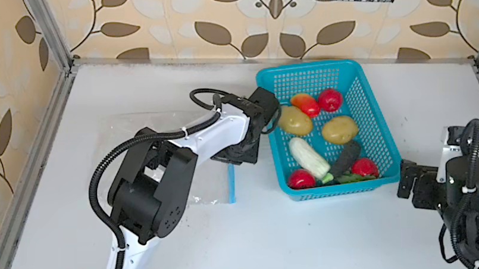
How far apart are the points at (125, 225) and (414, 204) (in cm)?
45.5
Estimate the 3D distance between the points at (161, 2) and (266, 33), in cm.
28.9
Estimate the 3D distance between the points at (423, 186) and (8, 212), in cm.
88.3
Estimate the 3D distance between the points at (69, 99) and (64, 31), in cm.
18.9
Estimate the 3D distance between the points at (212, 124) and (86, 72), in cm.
69.3
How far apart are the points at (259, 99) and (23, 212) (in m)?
0.584
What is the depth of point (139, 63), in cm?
121.8
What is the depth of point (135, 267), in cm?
60.4
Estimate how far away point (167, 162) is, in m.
0.615
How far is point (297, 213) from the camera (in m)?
0.930
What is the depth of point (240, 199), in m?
0.957
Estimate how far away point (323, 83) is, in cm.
111.4
